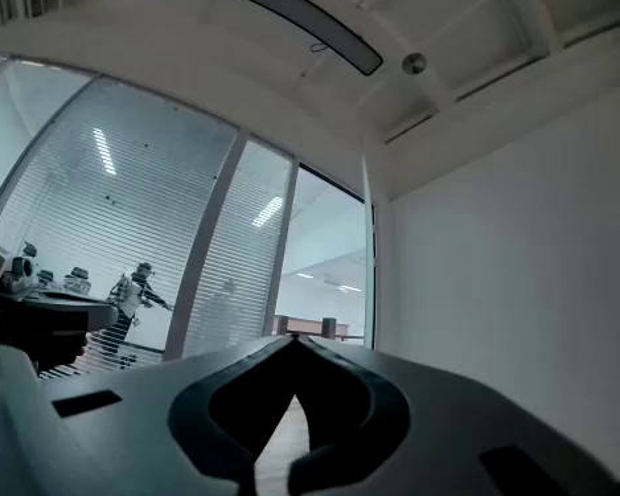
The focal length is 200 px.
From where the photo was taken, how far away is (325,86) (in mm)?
1951

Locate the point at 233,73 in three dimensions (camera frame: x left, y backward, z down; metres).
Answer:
(0.658, -1.310, -1.519)

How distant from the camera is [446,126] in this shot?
6.026 feet

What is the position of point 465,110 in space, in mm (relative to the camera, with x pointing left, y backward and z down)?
(-1780, -1636, -1514)

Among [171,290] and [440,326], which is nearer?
[171,290]

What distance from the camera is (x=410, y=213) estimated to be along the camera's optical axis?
6.132ft

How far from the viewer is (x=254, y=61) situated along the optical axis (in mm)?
1489

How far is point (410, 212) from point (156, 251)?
207.4cm

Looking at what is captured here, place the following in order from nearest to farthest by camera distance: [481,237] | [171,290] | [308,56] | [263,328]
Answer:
1. [171,290]
2. [263,328]
3. [481,237]
4. [308,56]

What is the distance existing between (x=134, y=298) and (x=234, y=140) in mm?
1096

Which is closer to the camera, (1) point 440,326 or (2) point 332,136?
(1) point 440,326

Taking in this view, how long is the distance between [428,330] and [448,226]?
864 mm

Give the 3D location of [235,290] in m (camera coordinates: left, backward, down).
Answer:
(0.384, -0.993, 0.224)

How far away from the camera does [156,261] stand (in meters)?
0.784

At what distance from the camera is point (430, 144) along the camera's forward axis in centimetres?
198.7

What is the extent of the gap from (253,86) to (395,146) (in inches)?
78.08

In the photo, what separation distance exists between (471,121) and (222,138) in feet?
8.005

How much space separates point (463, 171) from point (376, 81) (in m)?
1.412

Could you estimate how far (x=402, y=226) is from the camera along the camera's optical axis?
190.5cm

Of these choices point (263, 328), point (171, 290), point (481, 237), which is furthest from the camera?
point (481, 237)

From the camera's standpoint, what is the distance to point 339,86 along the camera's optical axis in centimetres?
194.0

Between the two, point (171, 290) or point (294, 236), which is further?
point (294, 236)

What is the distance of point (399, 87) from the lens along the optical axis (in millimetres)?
1848
